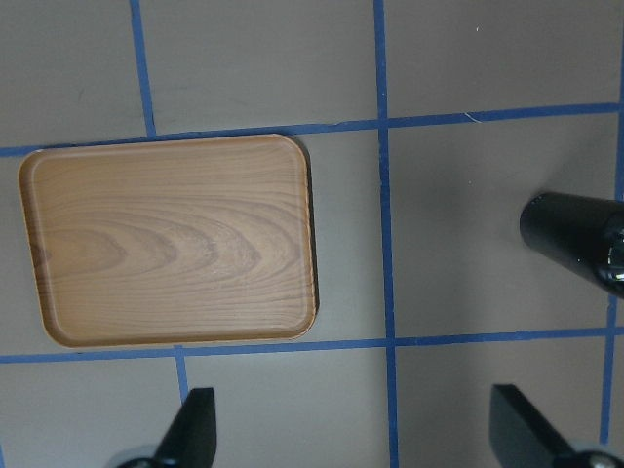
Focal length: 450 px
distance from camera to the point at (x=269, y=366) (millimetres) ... 521
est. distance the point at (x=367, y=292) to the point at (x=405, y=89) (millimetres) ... 219
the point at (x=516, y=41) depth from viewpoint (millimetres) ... 447
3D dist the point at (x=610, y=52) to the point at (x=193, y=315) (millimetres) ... 513
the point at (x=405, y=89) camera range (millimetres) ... 459
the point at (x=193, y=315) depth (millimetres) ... 512
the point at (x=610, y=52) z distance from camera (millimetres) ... 445
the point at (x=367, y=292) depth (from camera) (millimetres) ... 501
